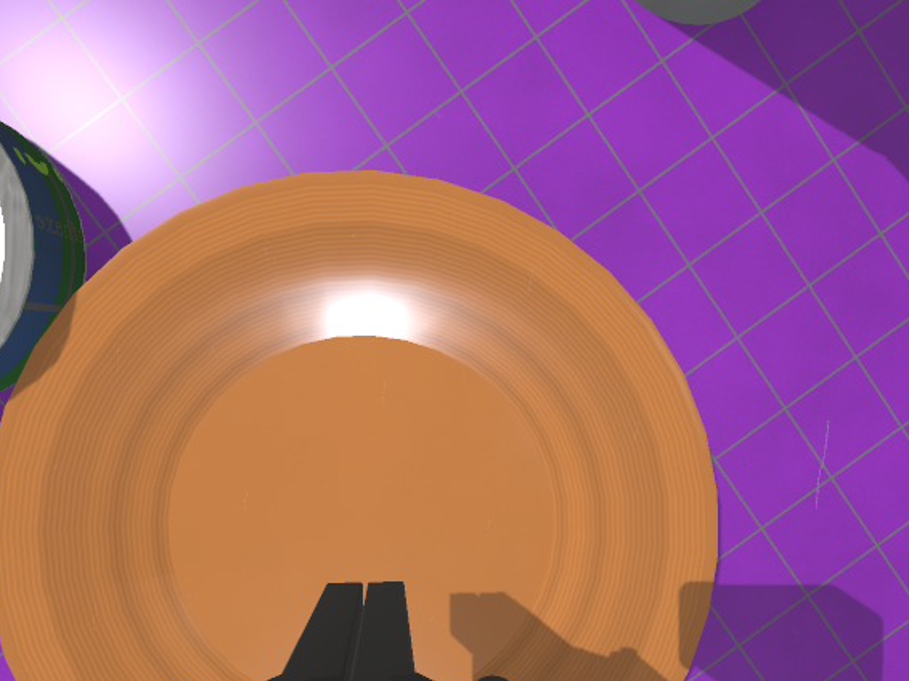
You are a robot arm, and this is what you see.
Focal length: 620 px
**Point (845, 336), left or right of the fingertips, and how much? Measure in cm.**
14.6 centimetres to the right

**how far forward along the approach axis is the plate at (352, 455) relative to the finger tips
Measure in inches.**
roughly 2.2 inches

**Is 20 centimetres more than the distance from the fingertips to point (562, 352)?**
yes

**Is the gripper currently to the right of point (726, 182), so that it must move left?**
no

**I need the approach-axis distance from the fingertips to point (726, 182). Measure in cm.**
roughly 6.2 centimetres

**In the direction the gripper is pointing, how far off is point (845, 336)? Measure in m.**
roughly 0.064 metres

